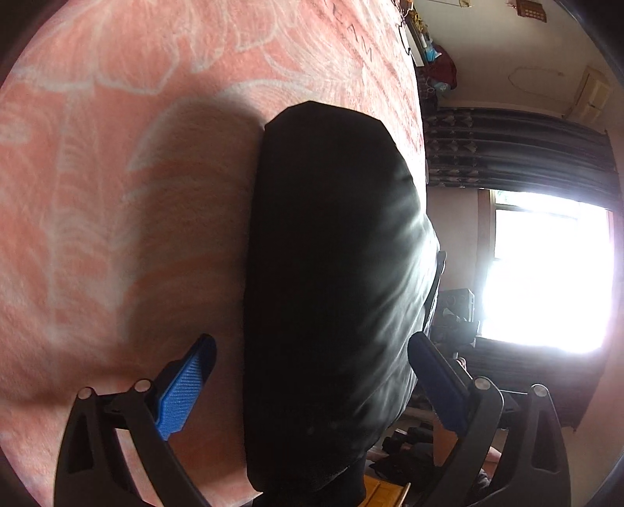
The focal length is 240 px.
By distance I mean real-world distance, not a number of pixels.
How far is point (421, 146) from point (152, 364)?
0.881 meters

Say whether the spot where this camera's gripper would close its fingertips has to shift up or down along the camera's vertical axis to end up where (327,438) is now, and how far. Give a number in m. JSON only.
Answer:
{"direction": "down", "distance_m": 0.078}

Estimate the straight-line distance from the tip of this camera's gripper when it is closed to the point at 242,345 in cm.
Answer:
4.9

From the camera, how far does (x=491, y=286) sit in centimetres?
193.5

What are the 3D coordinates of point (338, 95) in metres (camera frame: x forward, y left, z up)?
(0.221, -0.031, 0.194)

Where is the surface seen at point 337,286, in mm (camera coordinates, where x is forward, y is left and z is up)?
(120, -13, -11)

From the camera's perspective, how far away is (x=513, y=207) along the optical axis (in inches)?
68.59

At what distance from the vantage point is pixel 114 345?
0.080 meters

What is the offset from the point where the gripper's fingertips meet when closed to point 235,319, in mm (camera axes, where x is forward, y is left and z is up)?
(9, 46, 1)

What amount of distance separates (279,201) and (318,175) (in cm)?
2.5

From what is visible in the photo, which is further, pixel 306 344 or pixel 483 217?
pixel 483 217

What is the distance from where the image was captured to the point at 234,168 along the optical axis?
0.131m

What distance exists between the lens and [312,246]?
119 mm

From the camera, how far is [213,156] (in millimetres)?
118

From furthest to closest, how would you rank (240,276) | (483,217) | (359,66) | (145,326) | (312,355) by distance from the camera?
(483,217) → (359,66) → (240,276) → (312,355) → (145,326)

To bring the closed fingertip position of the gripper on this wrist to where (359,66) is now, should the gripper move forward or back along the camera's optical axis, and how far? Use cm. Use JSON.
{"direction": "forward", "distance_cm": 12.8}

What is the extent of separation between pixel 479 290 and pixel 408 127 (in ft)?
6.937

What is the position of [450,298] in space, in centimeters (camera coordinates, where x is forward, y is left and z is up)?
(43.5, -29.0, -6.9)

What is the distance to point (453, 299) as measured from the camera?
428 millimetres

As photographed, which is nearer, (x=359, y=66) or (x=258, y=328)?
(x=258, y=328)

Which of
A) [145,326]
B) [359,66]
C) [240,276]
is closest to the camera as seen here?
[145,326]

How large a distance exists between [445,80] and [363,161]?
2144 mm

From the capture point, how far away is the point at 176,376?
0.076 m

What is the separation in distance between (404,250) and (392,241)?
0.044 ft

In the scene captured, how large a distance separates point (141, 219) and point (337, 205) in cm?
9.7

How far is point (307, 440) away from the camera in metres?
0.123
